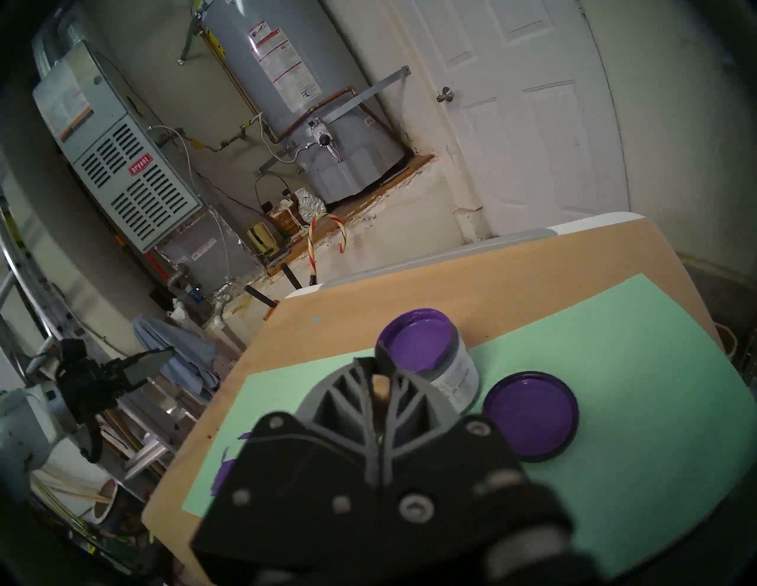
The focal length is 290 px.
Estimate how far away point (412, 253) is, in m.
1.736
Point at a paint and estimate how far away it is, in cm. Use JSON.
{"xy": [421, 340], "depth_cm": 24.1}
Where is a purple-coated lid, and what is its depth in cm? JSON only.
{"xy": [532, 408], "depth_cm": 21.0}
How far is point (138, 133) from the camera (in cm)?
101.8
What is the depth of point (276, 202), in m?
2.002
